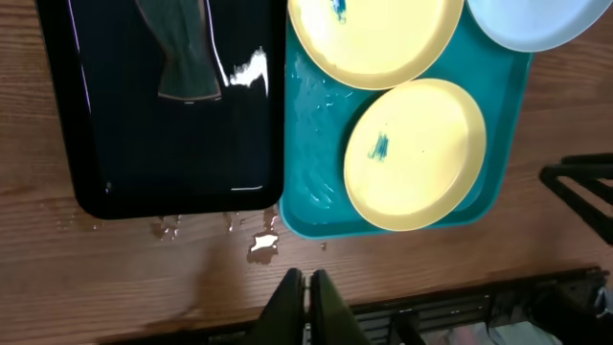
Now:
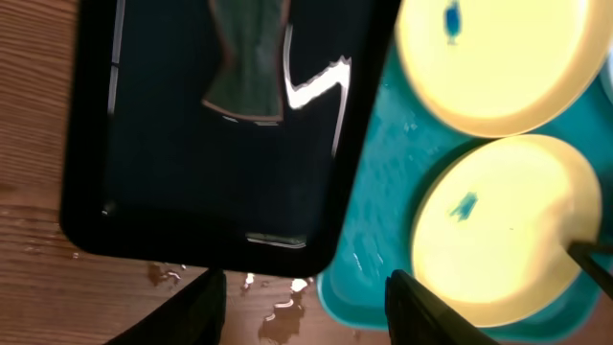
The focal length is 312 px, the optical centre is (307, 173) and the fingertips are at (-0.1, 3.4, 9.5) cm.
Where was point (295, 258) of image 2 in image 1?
[256, 196]
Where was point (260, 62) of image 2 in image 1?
[193, 55]
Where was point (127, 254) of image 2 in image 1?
[133, 215]
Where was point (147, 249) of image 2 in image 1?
[146, 209]
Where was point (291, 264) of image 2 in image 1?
[254, 201]
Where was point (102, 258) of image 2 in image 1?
[115, 225]
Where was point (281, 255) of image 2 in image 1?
[245, 196]
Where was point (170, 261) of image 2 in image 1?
[167, 214]
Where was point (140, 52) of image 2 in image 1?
[99, 63]
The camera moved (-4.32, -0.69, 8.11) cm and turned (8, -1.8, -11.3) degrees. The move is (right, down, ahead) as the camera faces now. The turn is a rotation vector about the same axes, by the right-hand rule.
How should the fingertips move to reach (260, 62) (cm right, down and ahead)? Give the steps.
Match in image 1: (193, 55)
Lens distortion: small
Without the rotation = (193, 55) rotated by (-8, 1.8, 11.3) degrees = (228, 86)
Shift in x = 228 − 260 = -32 px
Pixels from centre = 228 − 307 = -79 px
Depth = (focal length × move right − pixels from centre × move ahead) ÷ shift = (312 × (-4.32) − (-79) × 8.11) ÷ (-32) = (-1347.84 − (-640.69)) ÷ (-32) = -707.15 ÷ (-32) = 22.1 cm
Right of the camera = (x − centre x) × depth ÷ focal length = (260 − 307) × 22.1 ÷ 312 = -3.3 cm
Down from the camera = (y − centre y) × depth ÷ focal length = (62 − 173) × 22.1 ÷ 312 = -7.9 cm
Offset = (right, down, depth) − fingertips = (-3.3, -7.9, 22.1) − (-0.1, 3.4, 9.5) = (-3.2, -11.3, 12.6) cm
If I closed now, would that point be between the fingertips? no
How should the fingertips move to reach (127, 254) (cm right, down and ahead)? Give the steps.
Match in image 1: (133, 215)
Lens distortion: small
Without the rotation = (133, 215) rotated by (-8, 1.8, 11.3) degrees = (133, 224)
Shift in y = 224 − 254 = -30 px
Pixels from centre = 224 − 173 = 51 px
Depth = (focal length × move down − pixels from centre × move ahead) ÷ shift = (312 × (-0.69) − 51 × 8.11) ÷ (-30) = (-215.28 − 413.61) ÷ (-30) = -628.89 ÷ (-30) = 21.0 cm
Right of the camera = (x − centre x) × depth ÷ focal length = (127 − 307) × 21.0 ÷ 312 = -12.1 cm
Down from the camera = (y − centre y) × depth ÷ focal length = (254 − 173) × 21.0 ÷ 312 = 5.5 cm
Offset = (right, down, depth) − fingertips = (-12.1, 5.5, 21.0) − (-0.1, 3.4, 9.5) = (-12.0, 2.1, 11.5) cm
If I closed now, would that point be between the fingertips? no
